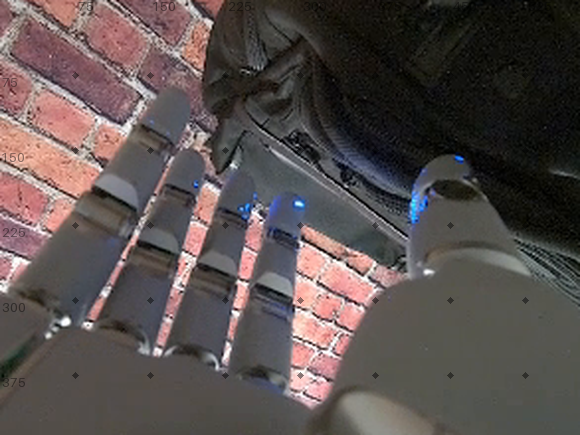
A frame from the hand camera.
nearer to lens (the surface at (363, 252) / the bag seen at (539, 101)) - The bag seen at (539, 101).
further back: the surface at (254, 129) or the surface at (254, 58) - The surface at (254, 129).
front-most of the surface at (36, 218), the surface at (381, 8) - The surface at (381, 8).
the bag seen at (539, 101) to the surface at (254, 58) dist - 7.6 inches.
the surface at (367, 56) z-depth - 7.3 inches.
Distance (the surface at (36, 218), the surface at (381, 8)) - 27.0 inches.
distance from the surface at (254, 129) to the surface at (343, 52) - 8.2 inches.
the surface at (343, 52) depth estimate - 7.4 inches.
